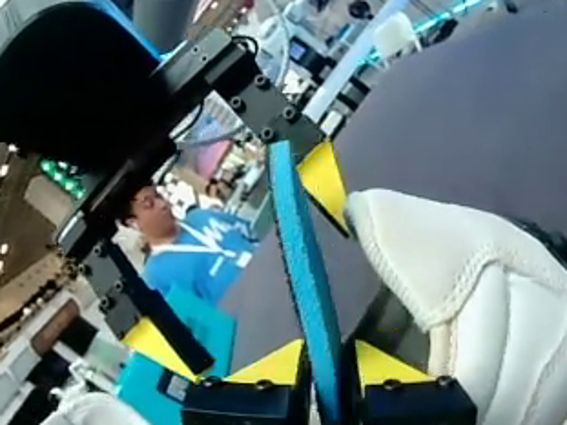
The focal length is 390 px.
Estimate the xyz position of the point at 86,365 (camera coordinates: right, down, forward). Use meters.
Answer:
(-3.233, 2.464, 5.311)

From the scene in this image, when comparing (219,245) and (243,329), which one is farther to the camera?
(219,245)

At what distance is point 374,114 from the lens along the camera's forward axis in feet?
2.40

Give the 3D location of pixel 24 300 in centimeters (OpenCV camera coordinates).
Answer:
(-552.8, 187.6, 668.4)

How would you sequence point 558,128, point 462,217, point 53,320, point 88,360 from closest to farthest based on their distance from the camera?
point 462,217, point 558,128, point 88,360, point 53,320

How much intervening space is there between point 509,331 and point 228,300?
2.950ft

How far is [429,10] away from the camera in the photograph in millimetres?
3628

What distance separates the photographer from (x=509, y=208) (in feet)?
0.73

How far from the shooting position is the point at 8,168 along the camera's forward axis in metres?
6.20

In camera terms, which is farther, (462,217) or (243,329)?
(243,329)

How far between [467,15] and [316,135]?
12.909 feet

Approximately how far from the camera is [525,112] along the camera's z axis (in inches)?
10.12

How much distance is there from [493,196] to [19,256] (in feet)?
29.14

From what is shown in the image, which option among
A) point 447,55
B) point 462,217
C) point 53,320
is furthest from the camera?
point 53,320

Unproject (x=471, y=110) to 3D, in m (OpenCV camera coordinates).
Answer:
(0.190, -0.104, 0.350)

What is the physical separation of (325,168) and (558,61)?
25.4cm

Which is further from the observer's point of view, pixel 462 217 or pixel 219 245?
pixel 219 245

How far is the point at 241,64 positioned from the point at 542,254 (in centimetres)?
13.6

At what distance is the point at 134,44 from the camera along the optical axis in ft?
0.46

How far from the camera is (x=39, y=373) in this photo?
17.976 ft

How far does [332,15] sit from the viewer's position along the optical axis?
4671 millimetres

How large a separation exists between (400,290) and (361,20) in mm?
5260

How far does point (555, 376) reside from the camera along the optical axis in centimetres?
7.8
